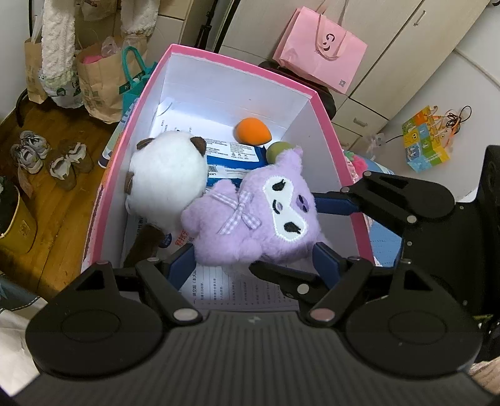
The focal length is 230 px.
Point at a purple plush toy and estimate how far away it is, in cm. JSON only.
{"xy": [256, 215], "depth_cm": 15.4}
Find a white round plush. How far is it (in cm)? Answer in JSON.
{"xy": [169, 178], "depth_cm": 17.2}
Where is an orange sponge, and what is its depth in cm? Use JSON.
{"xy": [252, 131], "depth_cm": 31.3}
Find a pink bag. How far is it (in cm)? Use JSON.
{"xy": [322, 53], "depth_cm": 75.4}
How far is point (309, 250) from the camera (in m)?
0.159
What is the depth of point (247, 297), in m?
0.223
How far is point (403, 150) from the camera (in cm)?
104.9
